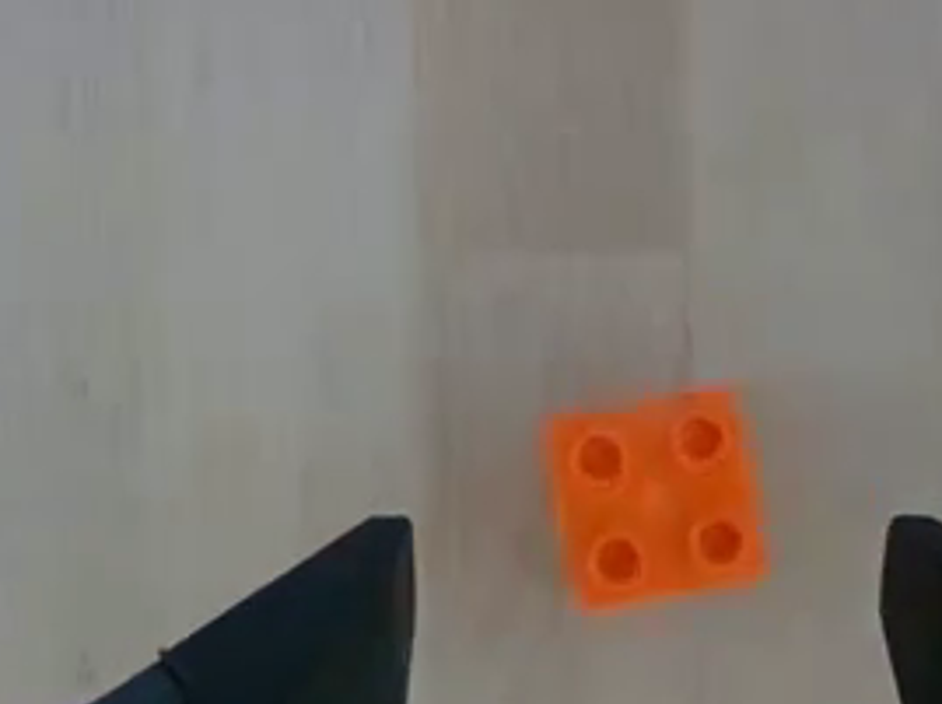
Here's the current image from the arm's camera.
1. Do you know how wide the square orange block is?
About 0.033 m.
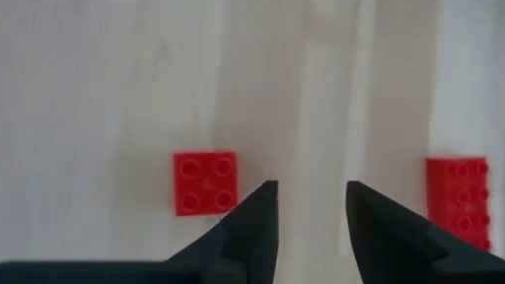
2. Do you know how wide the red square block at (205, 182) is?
About 0.030 m.
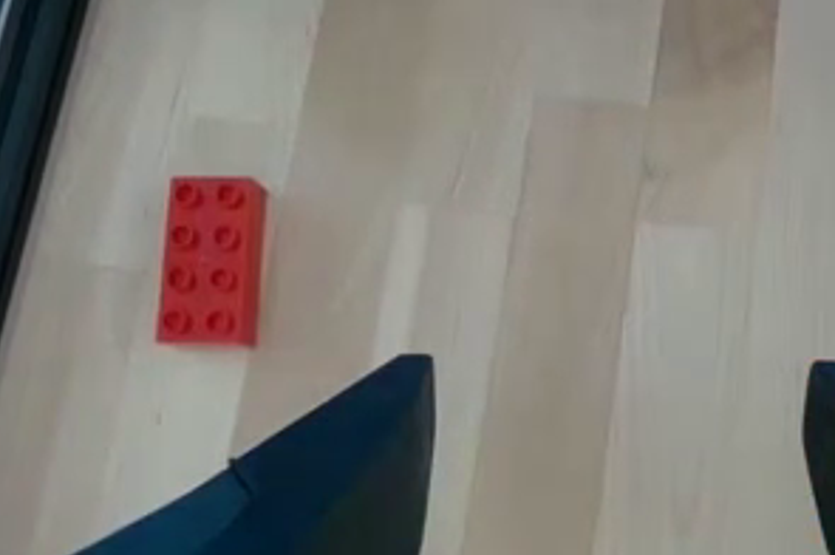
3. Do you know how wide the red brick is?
About 0.037 m.
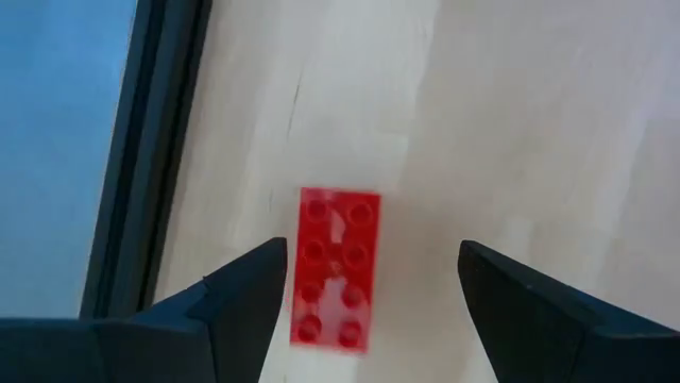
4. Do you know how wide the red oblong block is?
About 0.031 m.
